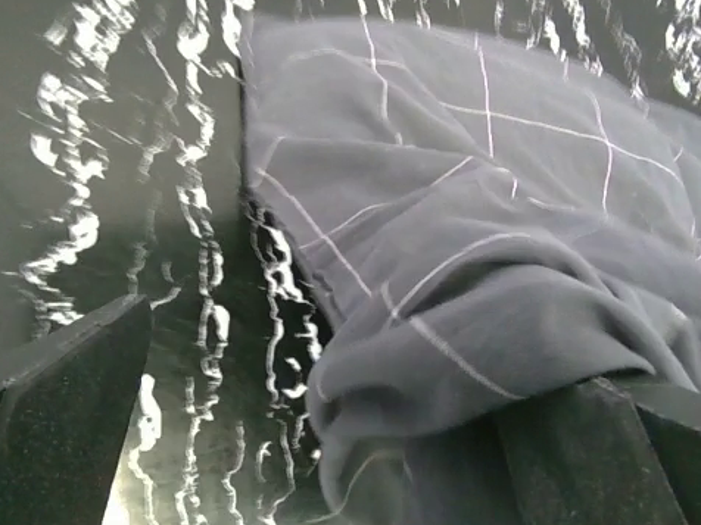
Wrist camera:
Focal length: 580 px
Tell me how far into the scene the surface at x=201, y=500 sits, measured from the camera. Depth: 15.8 inches.
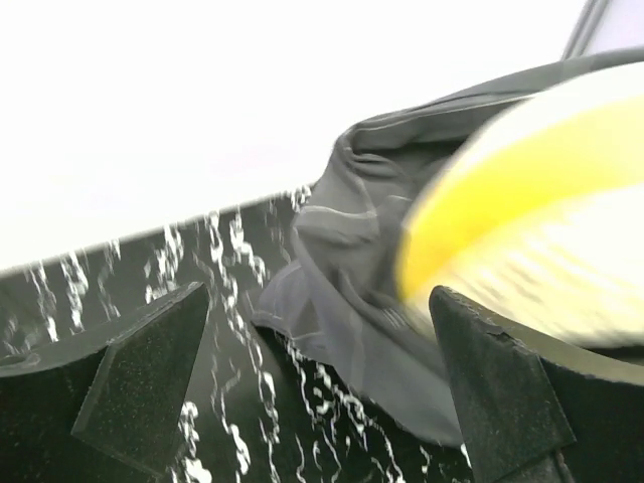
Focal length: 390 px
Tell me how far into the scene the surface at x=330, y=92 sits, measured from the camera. Depth: 26.4 inches.
